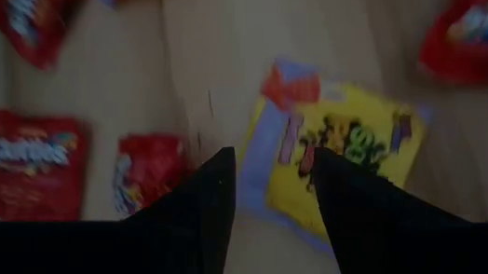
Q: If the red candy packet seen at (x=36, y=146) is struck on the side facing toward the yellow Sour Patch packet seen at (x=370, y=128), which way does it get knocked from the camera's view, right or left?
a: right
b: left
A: b
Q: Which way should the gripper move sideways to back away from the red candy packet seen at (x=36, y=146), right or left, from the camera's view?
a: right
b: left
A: a
